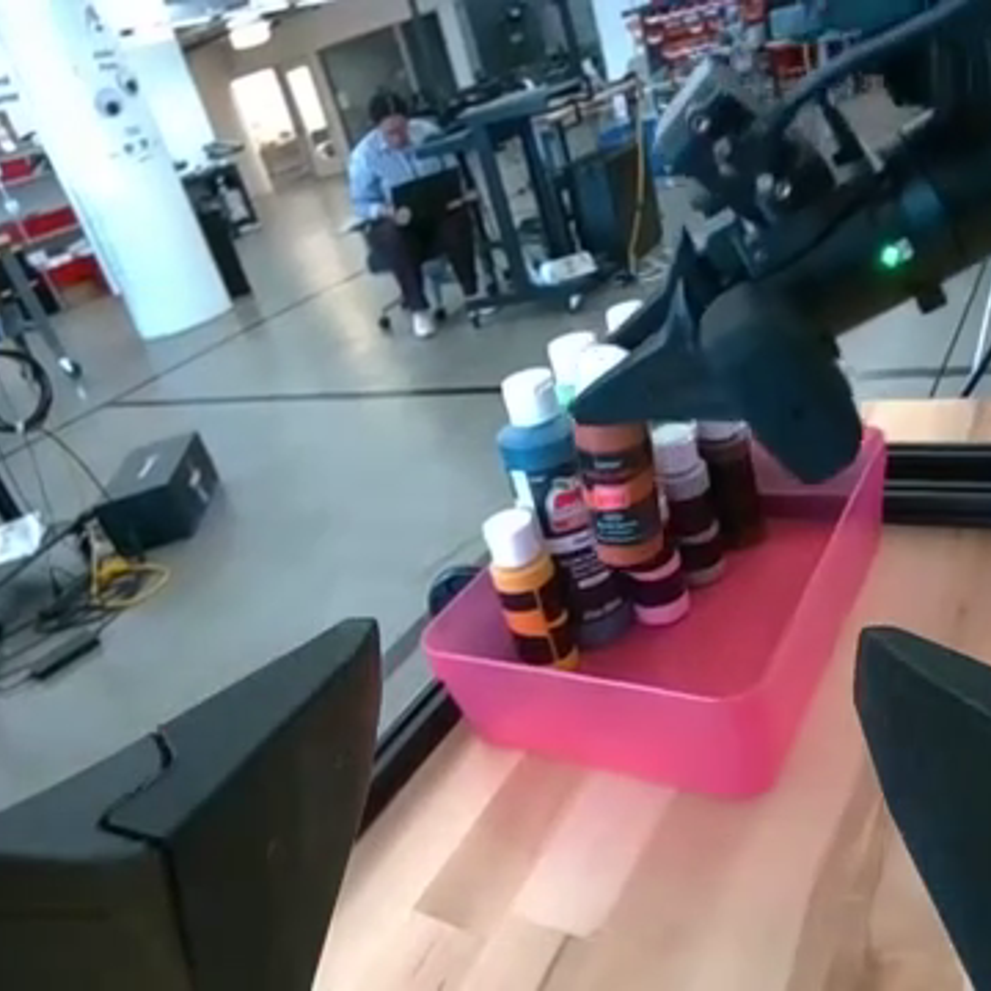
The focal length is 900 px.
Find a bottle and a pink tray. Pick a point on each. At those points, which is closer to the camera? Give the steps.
Bottle: pixel (535, 439), depth ≈ 47.7 cm
Pink tray: pixel (681, 703), depth ≈ 37.6 cm
Compare the depths: 37.6 < 47.7
Answer: pink tray
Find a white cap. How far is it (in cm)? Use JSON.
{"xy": [510, 527], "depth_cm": 47.4}
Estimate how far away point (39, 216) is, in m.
5.519
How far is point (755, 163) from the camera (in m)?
0.297
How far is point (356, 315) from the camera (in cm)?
515.9
